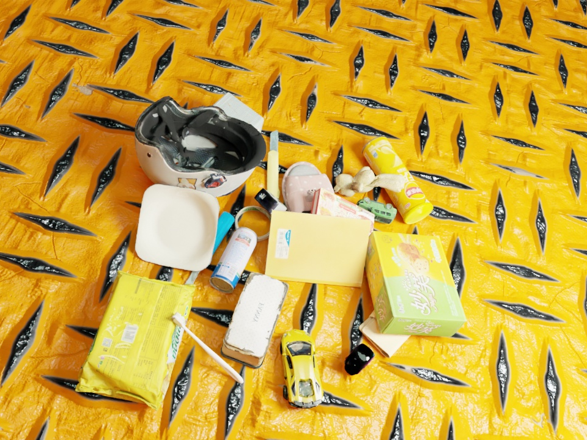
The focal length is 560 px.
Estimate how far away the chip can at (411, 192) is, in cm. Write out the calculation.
Opposite edges: (371, 140), (422, 219)
Real size across the view ≈ 21.9 cm
Size in the image = √((422 − 371)² + (219 − 140)²) = 94 px
Distance from the camera = focal length × real size ÷ size in the image = 560 × 21.9 ÷ 94 = 130.5 cm
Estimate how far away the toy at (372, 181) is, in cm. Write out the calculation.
Opposite edges: (333, 187), (405, 180)
Real size across the view ≈ 16.3 cm
Size in the image = √((405 − 333)² + (187 − 180)²) = 72 px
Distance from the camera = focal length × real size ÷ size in the image = 560 × 16.3 ÷ 72 = 126.8 cm
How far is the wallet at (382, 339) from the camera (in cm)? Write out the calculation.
Opposite edges: (367, 317), (400, 347)
Real size across the view ≈ 8.9 cm
Size in the image = √((400 − 367)² + (347 − 317)²) = 45 px
Distance from the camera = focal length × real size ÷ size in the image = 560 × 8.9 ÷ 45 = 110.8 cm
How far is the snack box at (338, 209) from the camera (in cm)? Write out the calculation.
Opposite edges: (313, 200), (374, 217)
Real size across the view ≈ 13.6 cm
Size in the image = √((374 − 313)² + (217 − 200)²) = 63 px
Distance from the camera = focal length × real size ÷ size in the image = 560 × 13.6 ÷ 63 = 120.9 cm
